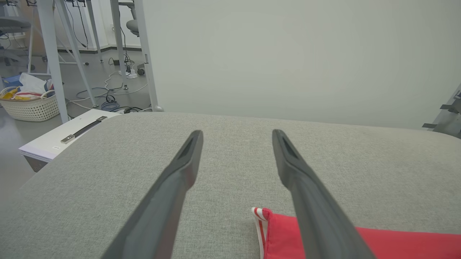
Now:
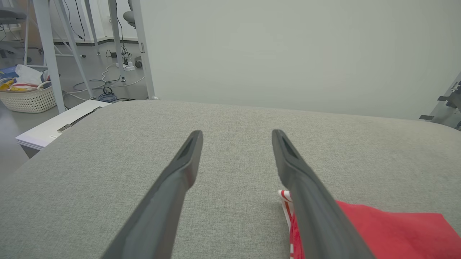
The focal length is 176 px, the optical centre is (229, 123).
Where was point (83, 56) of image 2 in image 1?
[86, 63]
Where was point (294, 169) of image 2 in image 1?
on the gripper
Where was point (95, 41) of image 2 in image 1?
[98, 48]
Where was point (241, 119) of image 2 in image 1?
[245, 132]
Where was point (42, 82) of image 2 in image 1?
[46, 91]
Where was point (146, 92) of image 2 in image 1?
[148, 100]
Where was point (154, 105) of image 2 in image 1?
[158, 117]
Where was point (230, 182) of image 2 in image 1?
[237, 200]
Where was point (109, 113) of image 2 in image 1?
[114, 126]
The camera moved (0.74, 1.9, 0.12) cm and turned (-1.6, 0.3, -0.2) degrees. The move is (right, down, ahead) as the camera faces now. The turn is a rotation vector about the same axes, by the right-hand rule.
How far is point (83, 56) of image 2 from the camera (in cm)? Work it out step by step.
In image 1: (86, 63)
Lens distortion: small
With the camera's turn undone = (86, 63) rotated by (1.6, -0.3, 0.2) degrees = (83, 57)
Parallax in y = 57 − 56 = 1 px, too small to triangulate
Depth ≈ 204.7 cm
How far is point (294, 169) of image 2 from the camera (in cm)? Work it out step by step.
In image 1: it moves with the camera, so can't triangulate
Depth ≈ 7.6 cm
